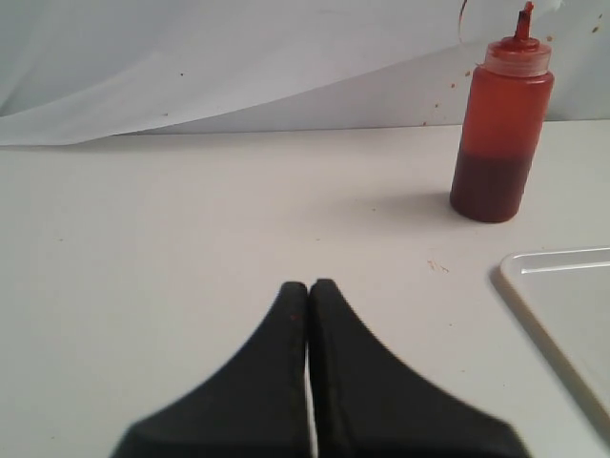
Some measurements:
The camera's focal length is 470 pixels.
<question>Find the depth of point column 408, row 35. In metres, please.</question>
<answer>0.619 metres</answer>
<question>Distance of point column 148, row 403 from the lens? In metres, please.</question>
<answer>0.310 metres</answer>
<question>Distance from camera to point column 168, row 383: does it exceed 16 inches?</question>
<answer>Nope</answer>
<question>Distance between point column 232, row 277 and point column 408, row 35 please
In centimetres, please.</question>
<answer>40.5 centimetres</answer>
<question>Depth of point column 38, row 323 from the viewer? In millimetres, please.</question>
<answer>371 millimetres</answer>
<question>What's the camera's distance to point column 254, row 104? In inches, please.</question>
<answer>26.0 inches</answer>
